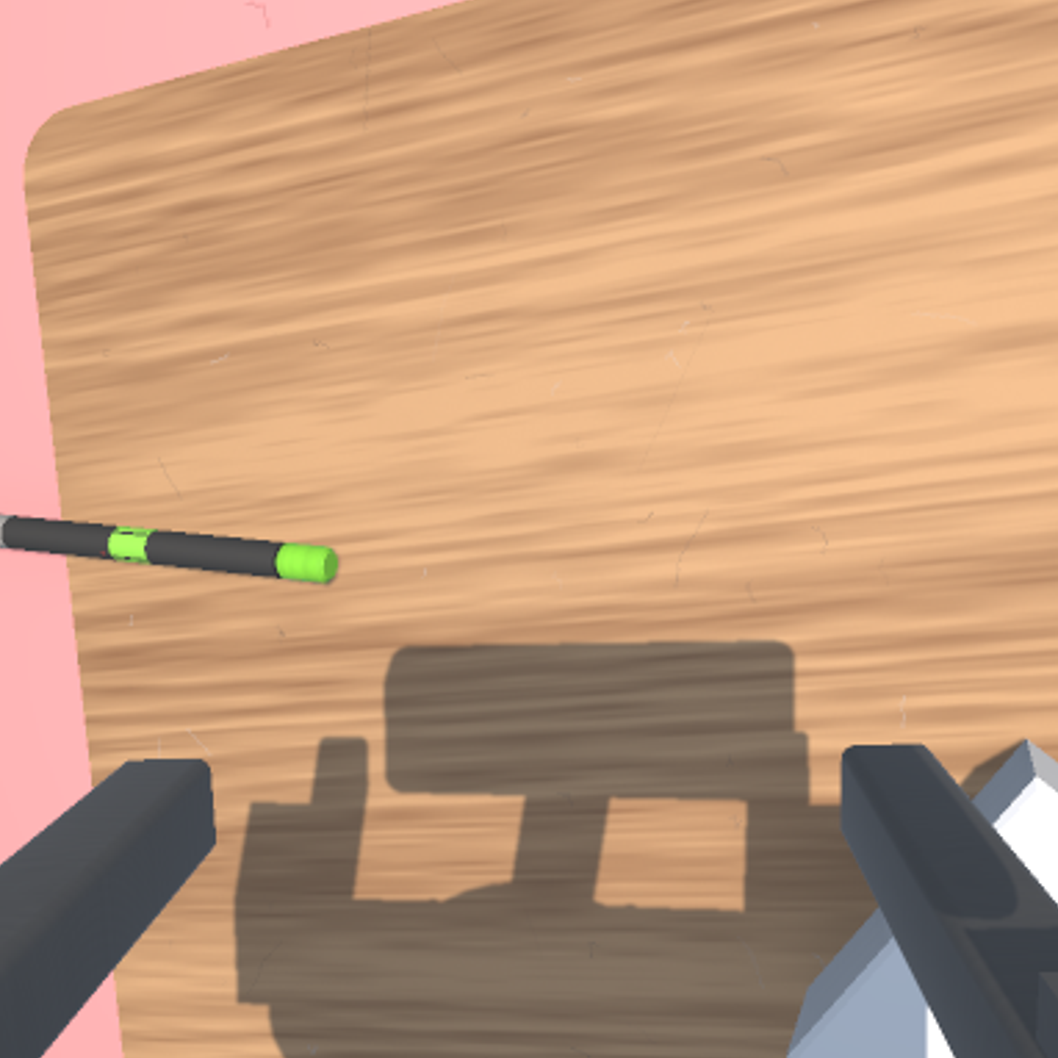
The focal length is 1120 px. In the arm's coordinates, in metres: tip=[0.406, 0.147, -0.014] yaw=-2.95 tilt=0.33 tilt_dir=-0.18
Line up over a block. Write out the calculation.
Block: at (890, 1026)
Where the gripper would land: (699, 677)
Offset right in the image ≈ 0.035 m
Offset up in the image ≈ -0.047 m
Image right, in the arm's axes = (cos(yaw), sin(yaw)) = (cos(-2.95), sin(-2.95)) = (-0.982, -0.190)
Image up, in the arm's axes = (-sin(yaw), cos(yaw)) = (0.190, -0.982)
Move = offset right · image right + offset up · image up = 0.035 · (-0.982, -0.190) + (-0.047) · (0.190, -0.982) = (-0.043, 0.040) m
Goal = tip + move = (0.406, 0.147) + (-0.043, 0.040) = (0.363, 0.187) m
Length of the move = √((-0.043)² + 0.040²) = 0.059 m
Lined up before moving (within 0.02 m)? 0.059 ≥ 0.02, so no
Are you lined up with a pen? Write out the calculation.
Pen: at (142, 547)
Where the gripper would land: (699, 677)
Offset right in the image ≈ -0.115 m
Offset up in the image ≈ 0.025 m
Image right, in the arm's axes = (cos(yaw), sin(yaw)) = (cos(-2.95), sin(-2.95)) = (-0.982, -0.190)
Image up, in the arm's axes = (-sin(yaw), cos(yaw)) = (0.190, -0.982)
Move = offset right · image right + offset up · image up = -0.115 · (-0.982, -0.190) + 0.025 · (0.190, -0.982) = (0.118, -0.003) m
Goal = tip + move = (0.406, 0.147) + (0.118, -0.003) = (0.524, 0.144) m
Length of the move = √(0.118² + (-0.003)²) = 0.118 m
Lined up (within 0.02 m)? 0.118 ≥ 0.02, so no
